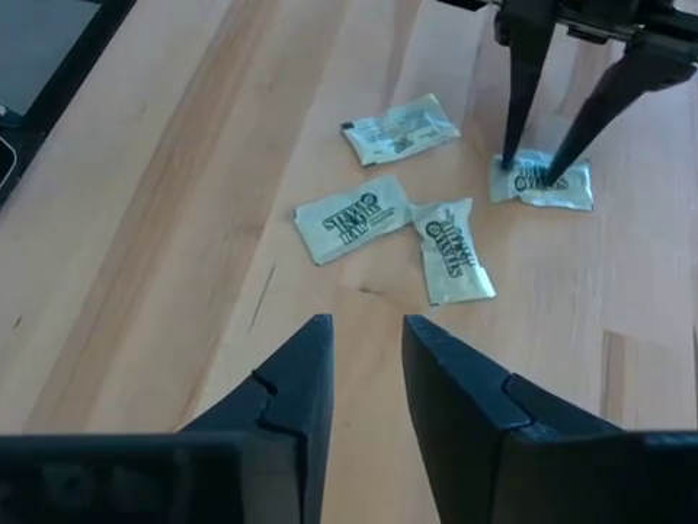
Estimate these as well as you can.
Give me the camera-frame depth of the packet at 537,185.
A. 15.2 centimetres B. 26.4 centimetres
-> B
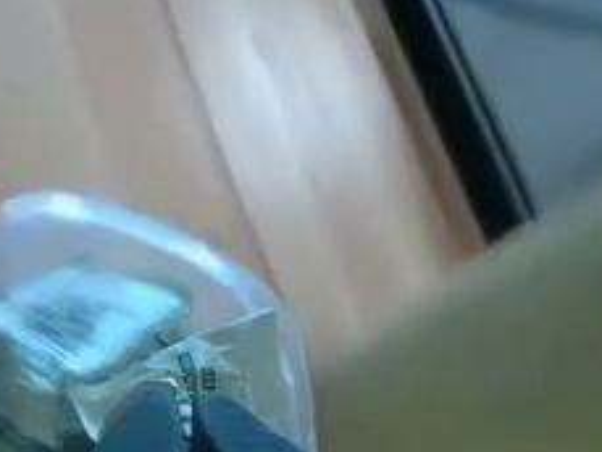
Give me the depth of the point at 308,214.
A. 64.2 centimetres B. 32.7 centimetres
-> B
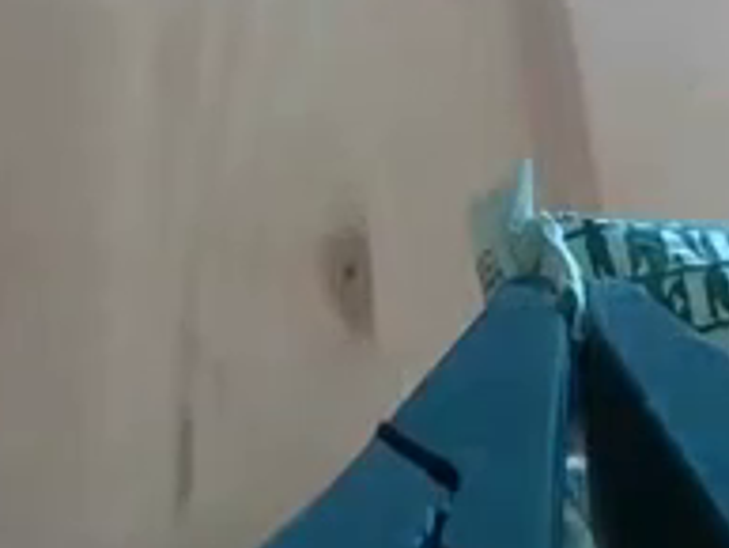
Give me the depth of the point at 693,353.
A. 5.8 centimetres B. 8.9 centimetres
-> B
